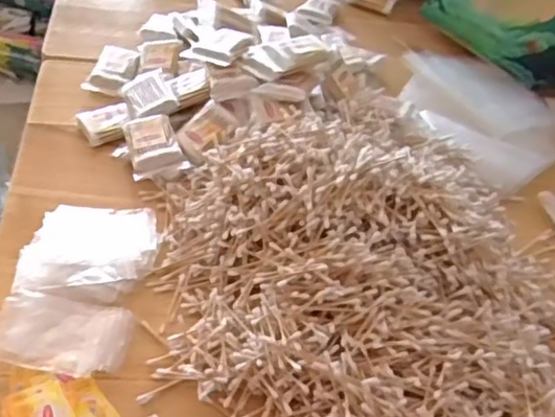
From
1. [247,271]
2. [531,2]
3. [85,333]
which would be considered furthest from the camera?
[531,2]

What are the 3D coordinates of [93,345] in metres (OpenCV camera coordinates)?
(-0.170, 0.126, 0.581)

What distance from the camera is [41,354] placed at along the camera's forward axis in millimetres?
563

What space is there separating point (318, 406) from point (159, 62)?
0.497 metres

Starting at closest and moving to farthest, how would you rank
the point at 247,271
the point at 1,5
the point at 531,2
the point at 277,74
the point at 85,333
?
the point at 85,333 < the point at 247,271 < the point at 277,74 < the point at 531,2 < the point at 1,5

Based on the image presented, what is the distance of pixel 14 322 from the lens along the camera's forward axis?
57.2cm

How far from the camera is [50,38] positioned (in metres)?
0.901

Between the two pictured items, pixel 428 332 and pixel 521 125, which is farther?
pixel 521 125

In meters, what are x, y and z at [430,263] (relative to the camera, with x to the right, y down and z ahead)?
(0.139, 0.054, 0.652)

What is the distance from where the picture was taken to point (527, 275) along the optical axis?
0.706 meters

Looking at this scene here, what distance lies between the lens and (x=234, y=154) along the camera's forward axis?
27.28 inches

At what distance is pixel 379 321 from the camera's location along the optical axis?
610mm

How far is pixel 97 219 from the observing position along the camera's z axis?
671 mm

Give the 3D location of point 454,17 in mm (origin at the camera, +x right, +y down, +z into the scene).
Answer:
(232, -259, 976)

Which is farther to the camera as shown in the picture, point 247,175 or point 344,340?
point 247,175

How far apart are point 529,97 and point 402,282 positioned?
14.77 inches

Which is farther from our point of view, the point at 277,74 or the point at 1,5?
the point at 1,5

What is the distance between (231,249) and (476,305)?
0.771 feet

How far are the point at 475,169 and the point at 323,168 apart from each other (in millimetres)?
212

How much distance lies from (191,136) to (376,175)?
21.5cm

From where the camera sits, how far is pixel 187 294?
0.643m

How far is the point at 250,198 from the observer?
67.2 centimetres

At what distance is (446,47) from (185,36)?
1.202 feet
